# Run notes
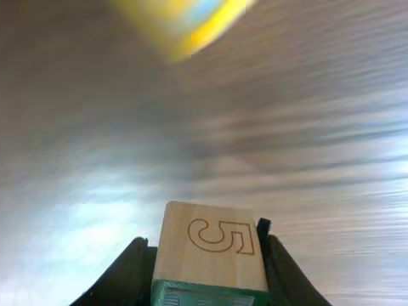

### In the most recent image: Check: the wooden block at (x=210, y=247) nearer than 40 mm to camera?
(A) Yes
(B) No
B

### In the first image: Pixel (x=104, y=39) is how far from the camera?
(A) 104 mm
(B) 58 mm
A

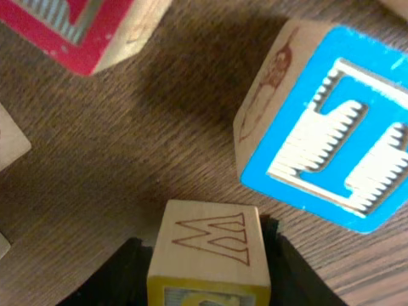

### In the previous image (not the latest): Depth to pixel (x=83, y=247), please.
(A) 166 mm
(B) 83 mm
A

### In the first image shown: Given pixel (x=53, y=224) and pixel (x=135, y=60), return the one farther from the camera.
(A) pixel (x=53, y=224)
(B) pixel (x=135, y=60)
A

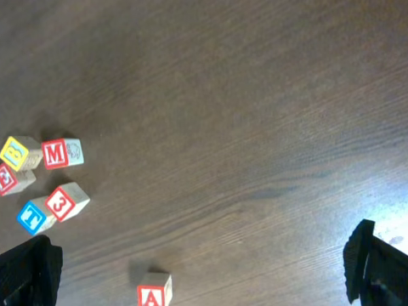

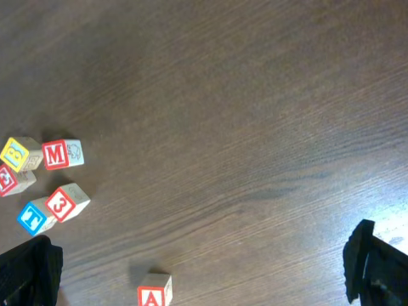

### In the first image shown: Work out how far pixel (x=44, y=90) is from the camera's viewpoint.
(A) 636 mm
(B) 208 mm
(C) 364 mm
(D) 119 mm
D

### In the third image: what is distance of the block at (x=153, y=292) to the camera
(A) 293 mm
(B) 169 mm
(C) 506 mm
A

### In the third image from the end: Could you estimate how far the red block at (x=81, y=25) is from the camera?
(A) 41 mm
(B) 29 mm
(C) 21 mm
A

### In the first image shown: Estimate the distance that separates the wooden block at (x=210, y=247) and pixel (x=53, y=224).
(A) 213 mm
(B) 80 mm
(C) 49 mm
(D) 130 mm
D

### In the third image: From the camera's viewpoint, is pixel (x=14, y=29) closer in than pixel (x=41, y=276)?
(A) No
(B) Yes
A

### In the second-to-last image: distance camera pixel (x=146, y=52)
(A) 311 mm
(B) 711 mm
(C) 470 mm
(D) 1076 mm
A

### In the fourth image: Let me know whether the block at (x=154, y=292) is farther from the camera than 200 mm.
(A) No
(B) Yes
B

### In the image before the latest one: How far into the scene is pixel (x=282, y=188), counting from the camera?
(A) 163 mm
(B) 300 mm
B

